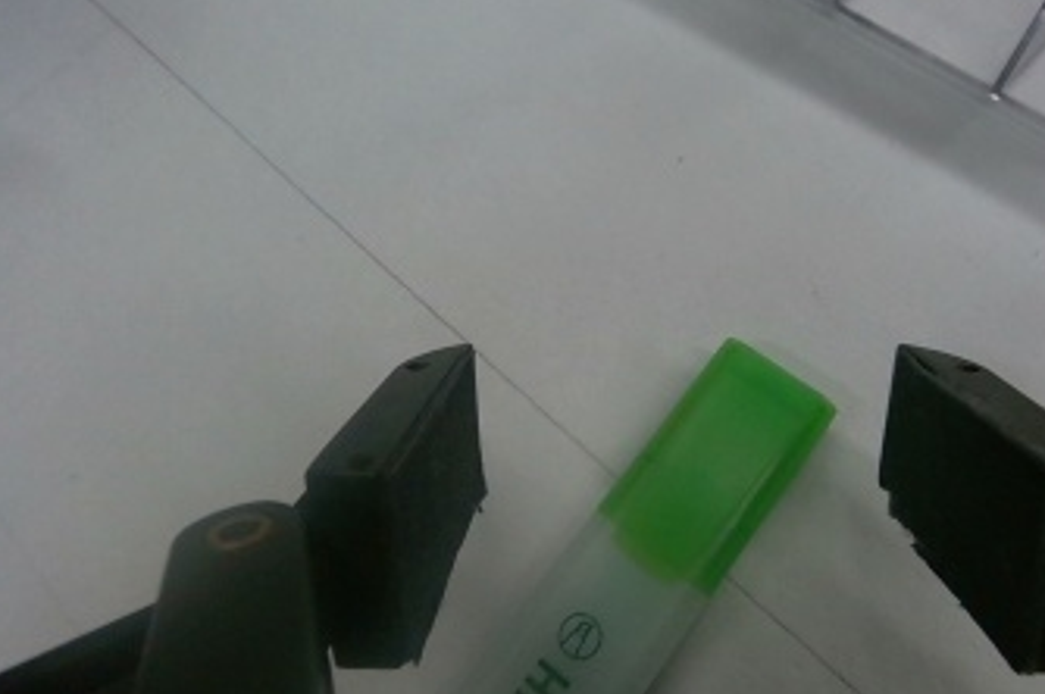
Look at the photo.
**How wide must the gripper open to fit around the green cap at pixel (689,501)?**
I'd say 22 millimetres.

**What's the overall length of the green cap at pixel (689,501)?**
close to 40 millimetres

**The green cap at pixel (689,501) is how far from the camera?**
Its depth is about 111 millimetres.

